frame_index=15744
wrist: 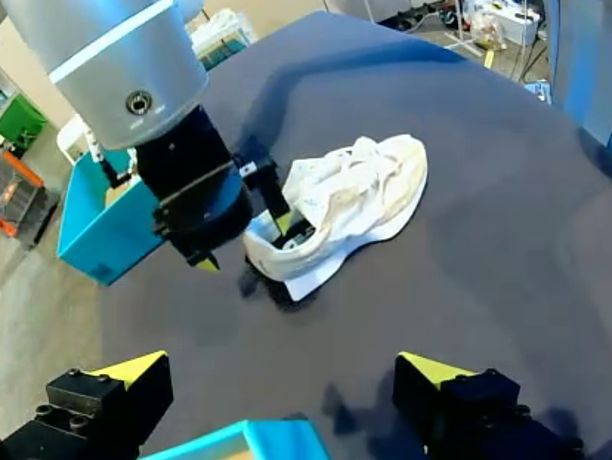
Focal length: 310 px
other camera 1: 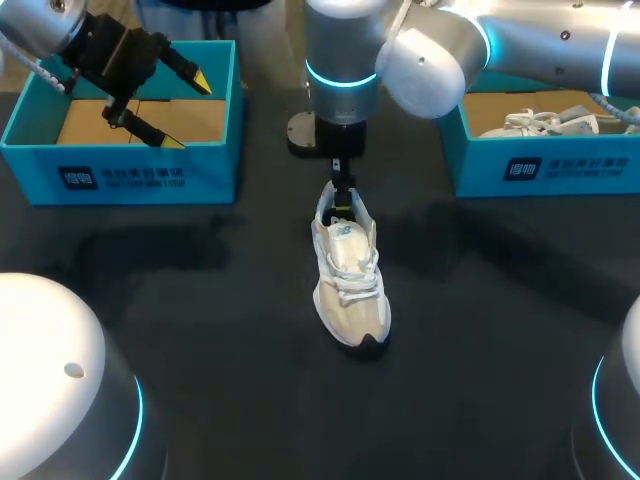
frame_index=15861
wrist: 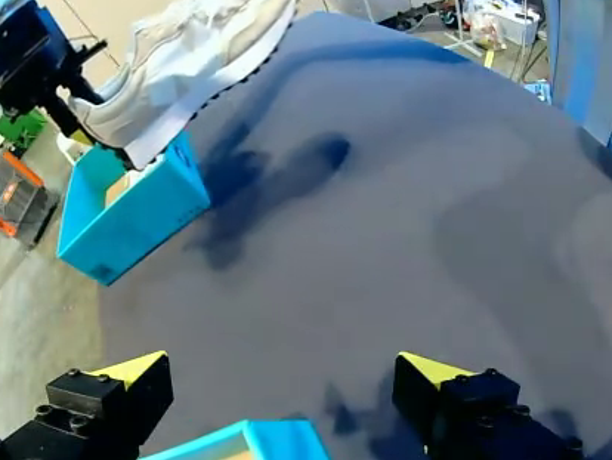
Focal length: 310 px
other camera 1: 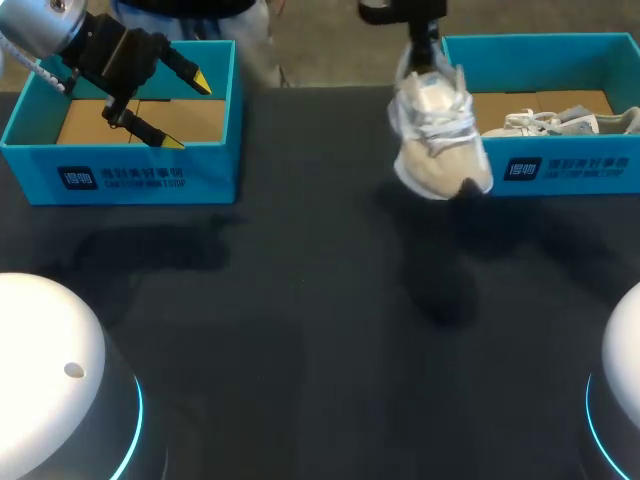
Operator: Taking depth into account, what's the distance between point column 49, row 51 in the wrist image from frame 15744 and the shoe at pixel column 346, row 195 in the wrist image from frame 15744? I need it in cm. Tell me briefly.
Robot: About 30.6 cm.
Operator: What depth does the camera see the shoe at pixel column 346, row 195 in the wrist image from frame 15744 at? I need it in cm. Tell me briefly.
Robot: 34.2 cm or so.
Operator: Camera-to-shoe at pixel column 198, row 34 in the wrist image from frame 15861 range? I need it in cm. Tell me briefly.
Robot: Estimated at 25.8 cm.
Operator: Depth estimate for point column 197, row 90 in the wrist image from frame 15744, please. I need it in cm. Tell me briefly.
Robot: Depth: 18.8 cm.
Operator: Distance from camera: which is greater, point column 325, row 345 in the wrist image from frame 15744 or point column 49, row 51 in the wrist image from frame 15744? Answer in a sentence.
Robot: The more distant is point column 325, row 345 in the wrist image from frame 15744.
